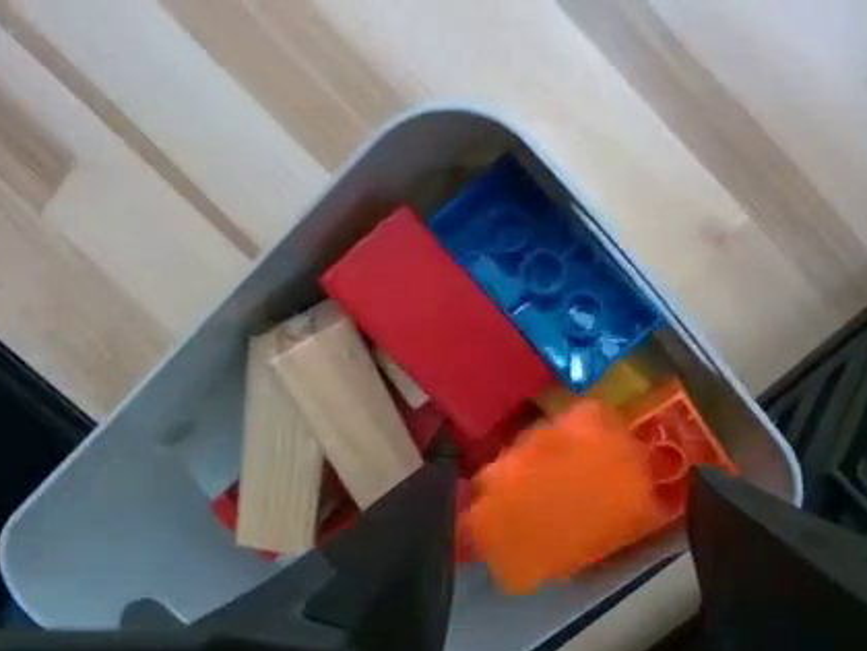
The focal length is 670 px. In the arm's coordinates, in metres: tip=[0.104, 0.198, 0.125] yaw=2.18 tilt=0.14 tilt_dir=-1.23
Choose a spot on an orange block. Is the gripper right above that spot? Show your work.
Orange block: pixel (556, 497)
Spot straight below the gripper: (592, 352)
Offset right in the picture ≈ -0.009 m
Offset up in the picture ≈ -0.037 m
Picture right, in the arm's axes = (cos(yaw), sin(yaw)) = (cos(2.18), sin(2.18)) = (-0.572, 0.820)
Picture up, in the arm's axes = (-sin(yaw), cos(yaw)) = (-0.820, -0.572)
Move = offset right × picture right + offset up × picture up = -0.009 × (-0.572, 0.820) + (-0.037) × (-0.820, -0.572) = (0.035, 0.014) m
New position = tip + move = (0.104, 0.198) + (0.035, 0.014) = (0.139, 0.212) m
Distance to move = √(0.035² + 0.014²) = 0.038 m
Lined up (within 0.02 m)? 0.038 ≥ 0.02, so no
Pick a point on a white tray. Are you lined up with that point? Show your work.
White tray: pixel (114, 497)
Spot straight below the gripper: (592, 352)
Offset right in the picture ≈ -0.153 m
Offset up in the picture ≈ -0.054 m
Picture right, in the arm's axes = (cos(yaw), sin(yaw)) = (cos(2.18), sin(2.18)) = (-0.572, 0.820)
Picture up, in the arm's axes = (-sin(yaw), cos(yaw)) = (-0.820, -0.572)
Move = offset right × picture right + offset up × picture up = -0.153 × (-0.572, 0.820) + (-0.054) × (-0.820, -0.572) = (0.132, -0.095) m
New position = tip + move = (0.104, 0.198) + (0.132, -0.095) = (0.236, 0.103) m
Distance to move = √(0.132² + (-0.095)²) = 0.163 m
Lined up (within 0.02 m)? 0.163 ≥ 0.02, so no
